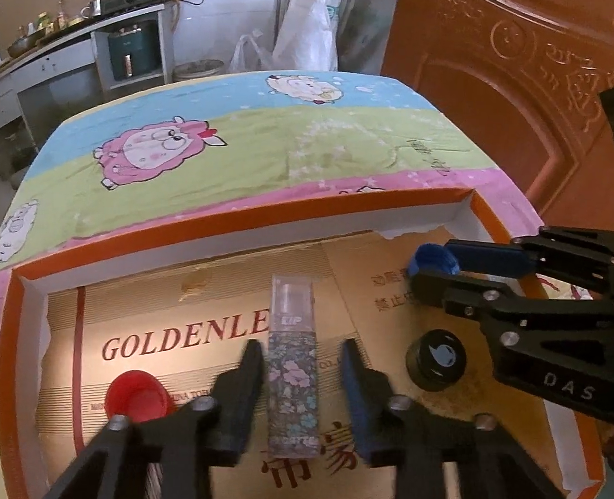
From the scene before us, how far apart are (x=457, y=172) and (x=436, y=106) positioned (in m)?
0.52

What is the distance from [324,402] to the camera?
11.3 cm

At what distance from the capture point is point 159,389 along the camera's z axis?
9.9cm

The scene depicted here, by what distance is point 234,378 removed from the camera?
0.292ft

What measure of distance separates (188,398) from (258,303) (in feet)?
0.19

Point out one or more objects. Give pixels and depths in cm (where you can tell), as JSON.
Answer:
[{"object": "black round lid", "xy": [436, 360], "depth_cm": 11.6}, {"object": "brown door", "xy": [544, 84]}, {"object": "orange-rimmed box", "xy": [231, 221], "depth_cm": 14.0}, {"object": "clear cap", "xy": [293, 301]}, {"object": "red cap", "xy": [137, 396], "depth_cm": 9.9}]

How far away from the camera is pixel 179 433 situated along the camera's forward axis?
0.06 m

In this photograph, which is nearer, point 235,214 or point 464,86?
point 235,214

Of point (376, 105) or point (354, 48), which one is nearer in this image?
point (376, 105)

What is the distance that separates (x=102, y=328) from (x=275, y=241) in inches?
4.24

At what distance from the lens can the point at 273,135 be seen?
0.797 ft

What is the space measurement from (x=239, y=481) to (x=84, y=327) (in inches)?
4.44

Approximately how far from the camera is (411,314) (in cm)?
14.5

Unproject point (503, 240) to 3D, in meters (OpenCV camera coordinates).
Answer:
(0.127, -0.008, 0.157)

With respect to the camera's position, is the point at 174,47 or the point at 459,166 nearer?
the point at 459,166

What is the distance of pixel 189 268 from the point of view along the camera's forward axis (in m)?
0.15

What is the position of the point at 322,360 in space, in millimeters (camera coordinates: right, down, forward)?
(7, 50, 125)

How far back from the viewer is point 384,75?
2.582 feet
